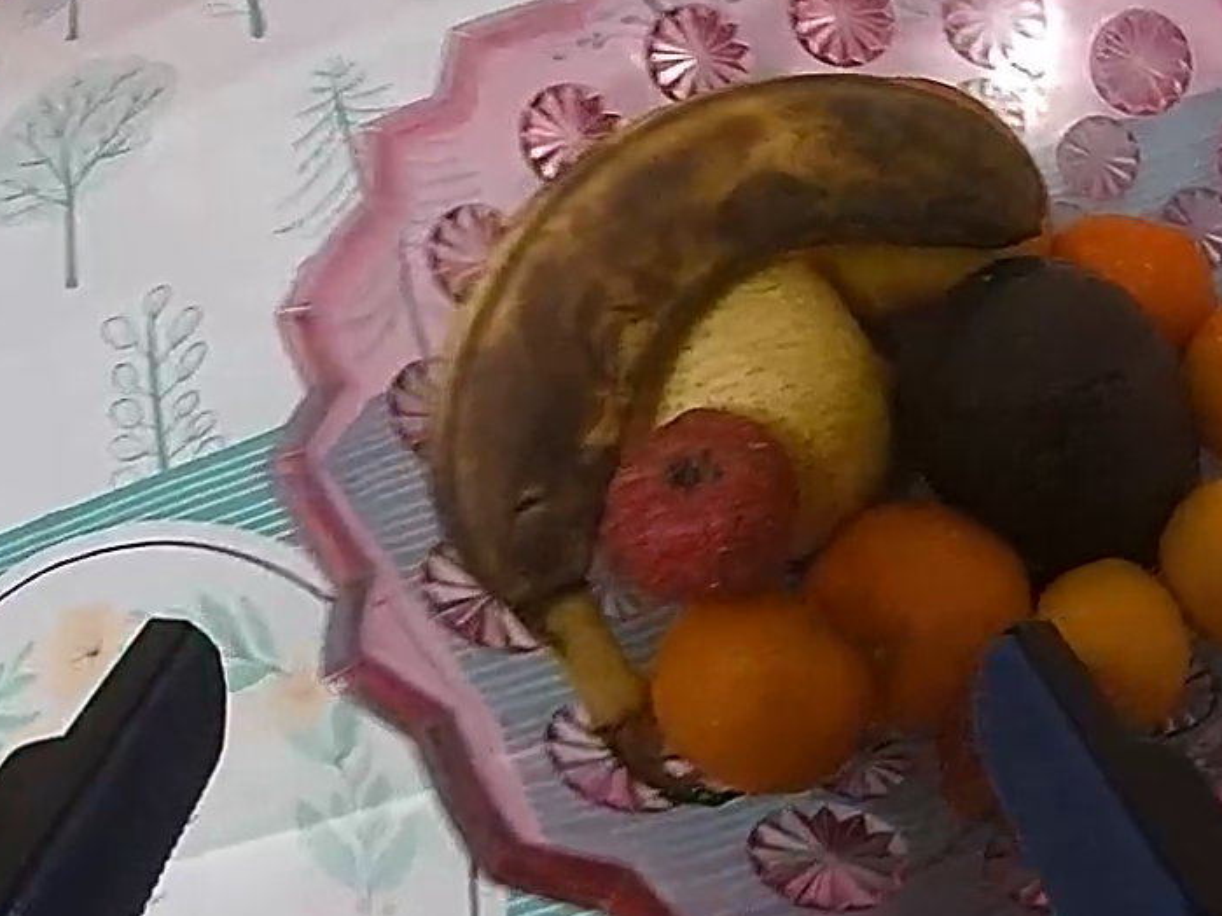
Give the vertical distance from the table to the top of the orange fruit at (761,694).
6.8 cm
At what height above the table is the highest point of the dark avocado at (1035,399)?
7.4 cm
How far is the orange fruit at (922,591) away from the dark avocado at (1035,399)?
4.1 cm
